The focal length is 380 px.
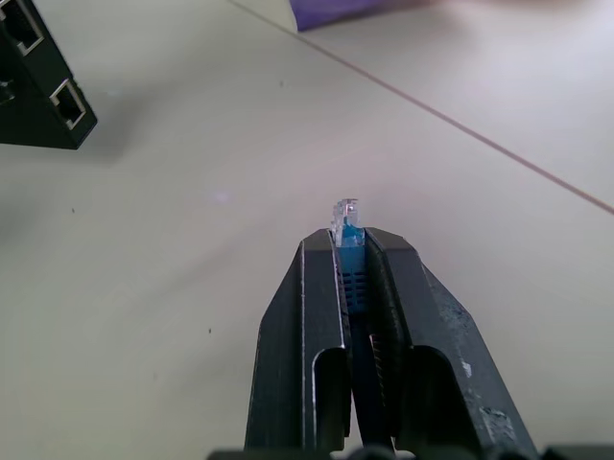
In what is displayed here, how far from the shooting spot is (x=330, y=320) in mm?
63

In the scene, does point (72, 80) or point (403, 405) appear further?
point (72, 80)

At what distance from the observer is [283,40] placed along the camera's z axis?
0.837 ft

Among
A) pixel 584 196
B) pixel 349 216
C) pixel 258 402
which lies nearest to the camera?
pixel 258 402

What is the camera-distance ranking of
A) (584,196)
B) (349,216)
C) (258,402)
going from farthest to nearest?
(584,196)
(349,216)
(258,402)

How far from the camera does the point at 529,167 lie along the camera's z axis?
0.175 metres

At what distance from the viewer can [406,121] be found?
0.197 meters

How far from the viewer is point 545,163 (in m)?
0.177

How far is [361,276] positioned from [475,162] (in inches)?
5.06

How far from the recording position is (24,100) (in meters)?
0.164

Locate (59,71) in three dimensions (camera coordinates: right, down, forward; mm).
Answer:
(-110, -72, 169)

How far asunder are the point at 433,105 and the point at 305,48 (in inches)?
3.79

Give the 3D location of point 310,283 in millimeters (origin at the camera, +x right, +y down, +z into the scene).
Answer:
(2, 10, 71)

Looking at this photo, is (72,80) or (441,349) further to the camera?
(72,80)

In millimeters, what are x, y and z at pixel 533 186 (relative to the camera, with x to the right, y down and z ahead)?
(105, -20, 168)

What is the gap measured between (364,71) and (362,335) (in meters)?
0.196

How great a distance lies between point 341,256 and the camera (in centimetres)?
8.4

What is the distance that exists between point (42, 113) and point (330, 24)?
19.1cm

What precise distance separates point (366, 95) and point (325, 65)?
0.041m

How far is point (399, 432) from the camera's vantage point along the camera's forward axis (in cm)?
6.6

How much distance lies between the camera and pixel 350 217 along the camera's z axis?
9.9cm

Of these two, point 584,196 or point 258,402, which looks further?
point 584,196

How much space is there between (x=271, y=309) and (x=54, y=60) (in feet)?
0.546
